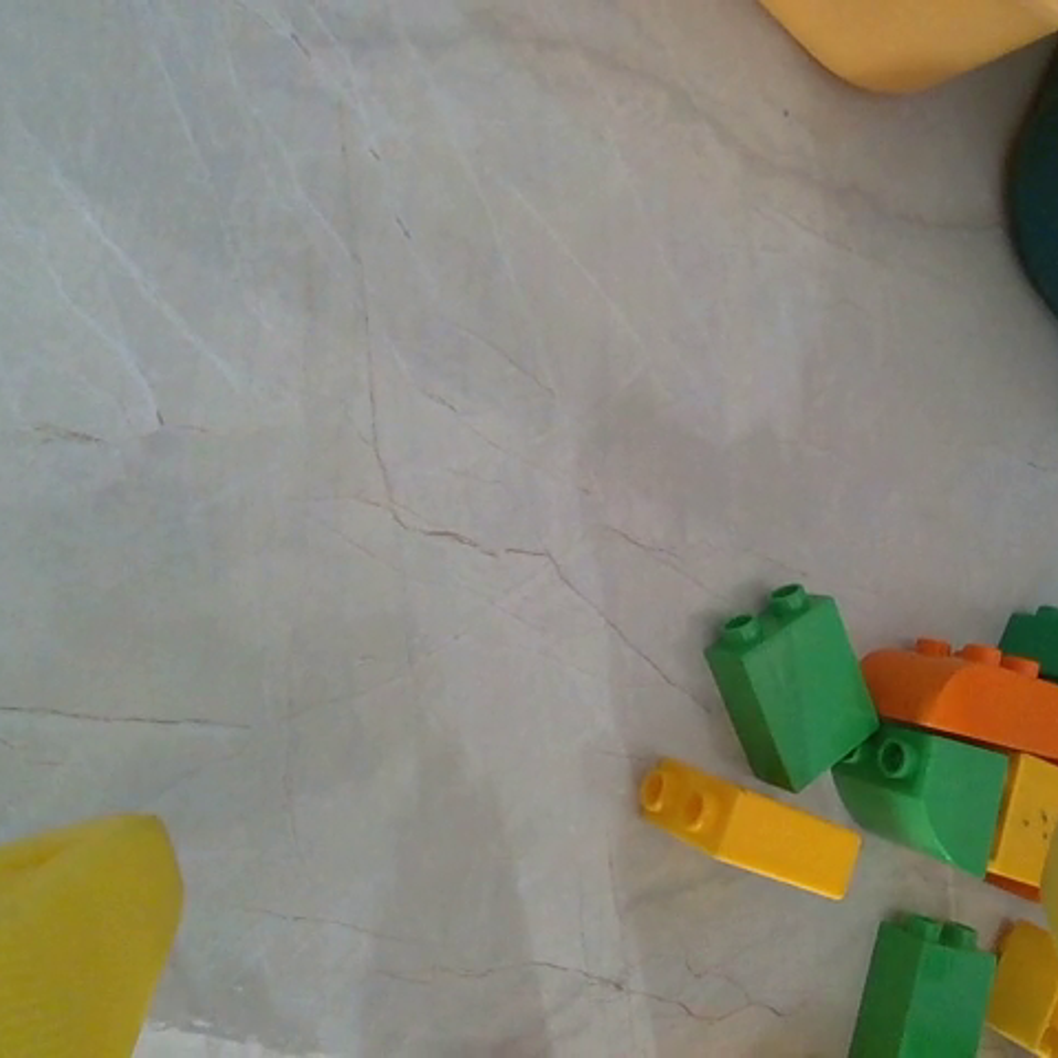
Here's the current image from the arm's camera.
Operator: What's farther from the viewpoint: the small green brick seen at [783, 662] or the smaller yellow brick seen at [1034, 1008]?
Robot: The smaller yellow brick.
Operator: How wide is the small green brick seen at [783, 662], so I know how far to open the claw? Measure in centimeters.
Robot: 3.4 cm.
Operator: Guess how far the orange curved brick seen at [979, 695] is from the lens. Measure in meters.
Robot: 0.215 m.
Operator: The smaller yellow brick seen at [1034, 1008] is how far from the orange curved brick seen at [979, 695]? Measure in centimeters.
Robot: 10.3 cm.
